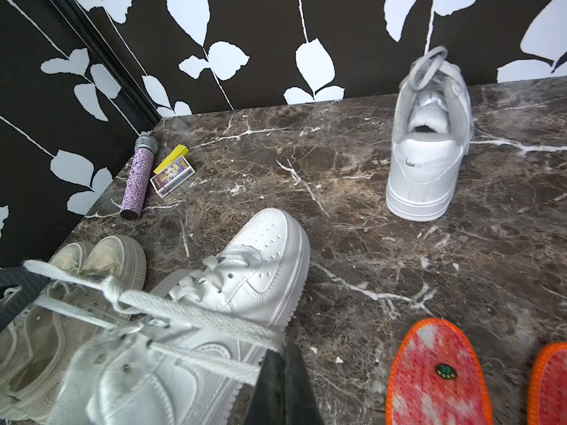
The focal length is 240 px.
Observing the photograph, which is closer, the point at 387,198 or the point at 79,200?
the point at 387,198

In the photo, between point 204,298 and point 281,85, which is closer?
point 204,298

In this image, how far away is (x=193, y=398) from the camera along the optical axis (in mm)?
126

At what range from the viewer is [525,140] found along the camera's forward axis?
1.094 feet

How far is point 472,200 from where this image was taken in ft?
1.011

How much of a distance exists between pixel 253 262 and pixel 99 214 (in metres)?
0.536

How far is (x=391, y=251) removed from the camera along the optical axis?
0.303 m

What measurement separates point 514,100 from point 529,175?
143mm

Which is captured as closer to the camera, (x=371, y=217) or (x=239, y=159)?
(x=371, y=217)

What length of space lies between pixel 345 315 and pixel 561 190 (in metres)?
0.288

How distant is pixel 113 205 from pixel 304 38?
53.3 centimetres

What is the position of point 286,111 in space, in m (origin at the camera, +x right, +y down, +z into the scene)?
(0.006, -0.212, 0.545)

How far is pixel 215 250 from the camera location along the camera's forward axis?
0.386 metres

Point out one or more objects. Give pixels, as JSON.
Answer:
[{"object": "lace", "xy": [208, 319]}]

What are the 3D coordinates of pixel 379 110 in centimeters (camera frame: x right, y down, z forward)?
(17.9, -17.8, 45.4)

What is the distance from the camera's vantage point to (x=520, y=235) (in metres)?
0.271

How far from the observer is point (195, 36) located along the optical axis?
523 mm

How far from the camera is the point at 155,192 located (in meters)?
0.525
